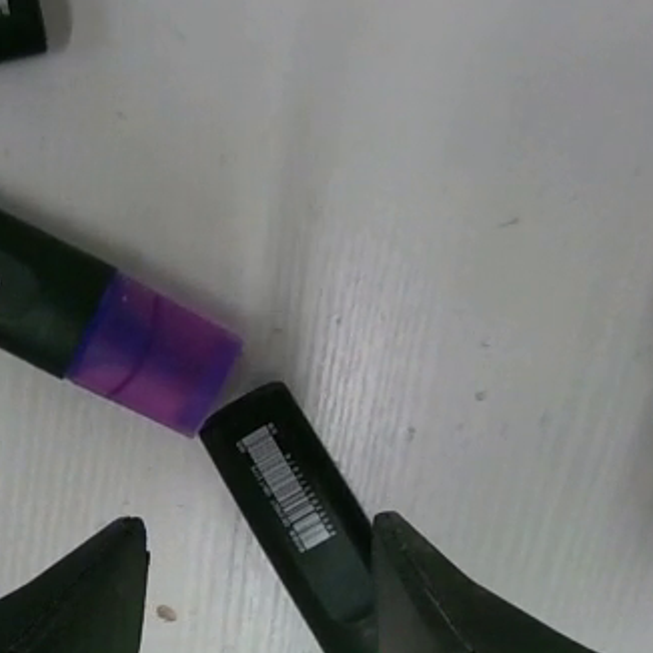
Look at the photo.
**How far does the hand have to reach forward to get level with the purple cap at pixel 151,355 (mm)? Answer in JSON.**
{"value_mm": 42}

**Say whether the arm needs to shift left or right to align with the purple cap at pixel 151,355. Answer in JSON.**
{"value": "left"}

